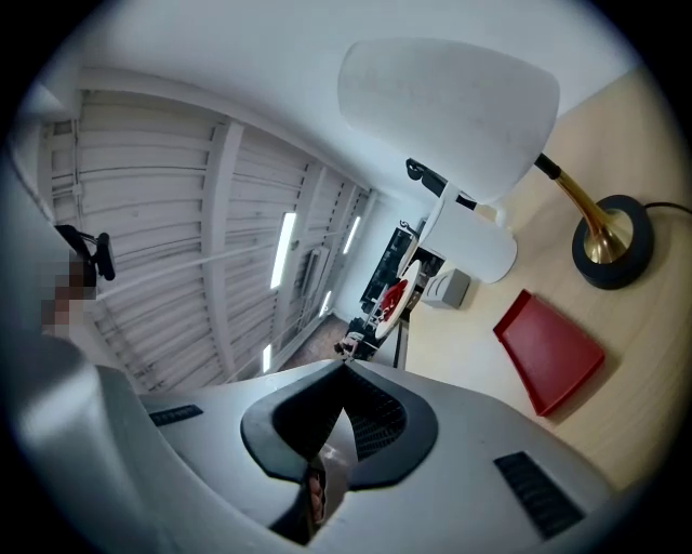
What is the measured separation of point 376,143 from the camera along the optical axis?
124.3 centimetres

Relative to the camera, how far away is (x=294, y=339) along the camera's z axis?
5.530 meters

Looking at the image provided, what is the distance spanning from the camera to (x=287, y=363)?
5.079 m

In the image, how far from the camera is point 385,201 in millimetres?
4714

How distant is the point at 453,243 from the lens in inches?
14.35

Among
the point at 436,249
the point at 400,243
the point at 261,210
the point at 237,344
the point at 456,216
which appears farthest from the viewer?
the point at 400,243

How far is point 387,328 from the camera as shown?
1.571m

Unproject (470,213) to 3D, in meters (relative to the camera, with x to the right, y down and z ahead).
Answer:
(0.292, -0.155, 0.313)

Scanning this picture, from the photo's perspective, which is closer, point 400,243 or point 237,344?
point 237,344

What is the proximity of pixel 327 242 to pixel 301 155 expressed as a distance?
2.840 meters

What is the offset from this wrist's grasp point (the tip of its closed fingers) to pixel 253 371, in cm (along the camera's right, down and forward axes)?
(-293.0, 286.1, 427.4)

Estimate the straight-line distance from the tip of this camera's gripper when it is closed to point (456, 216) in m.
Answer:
0.403

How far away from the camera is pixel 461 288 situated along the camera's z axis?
472mm

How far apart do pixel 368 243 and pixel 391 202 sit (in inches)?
59.44

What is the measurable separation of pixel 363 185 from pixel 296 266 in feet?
9.744

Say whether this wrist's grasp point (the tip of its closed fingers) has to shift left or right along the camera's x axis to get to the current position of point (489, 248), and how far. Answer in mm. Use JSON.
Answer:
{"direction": "right", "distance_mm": 352}

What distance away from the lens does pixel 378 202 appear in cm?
477.6

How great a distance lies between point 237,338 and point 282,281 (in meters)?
1.716

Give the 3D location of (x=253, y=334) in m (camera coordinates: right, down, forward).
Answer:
(-2.431, 1.447, 3.842)

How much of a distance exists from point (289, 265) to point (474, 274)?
143.19 inches

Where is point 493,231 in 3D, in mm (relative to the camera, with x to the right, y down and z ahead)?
(348, -115, 301)

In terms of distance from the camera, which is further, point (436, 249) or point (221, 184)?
point (221, 184)

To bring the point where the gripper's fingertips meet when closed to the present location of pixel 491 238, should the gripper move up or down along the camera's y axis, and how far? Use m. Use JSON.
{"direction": "up", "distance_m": 0.151}

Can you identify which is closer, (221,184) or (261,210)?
(221,184)

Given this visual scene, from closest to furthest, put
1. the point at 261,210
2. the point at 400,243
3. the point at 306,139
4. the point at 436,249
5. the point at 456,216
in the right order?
1. the point at 456,216
2. the point at 436,249
3. the point at 306,139
4. the point at 261,210
5. the point at 400,243

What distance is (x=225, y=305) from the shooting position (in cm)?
220.5

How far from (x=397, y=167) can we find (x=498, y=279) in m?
1.977
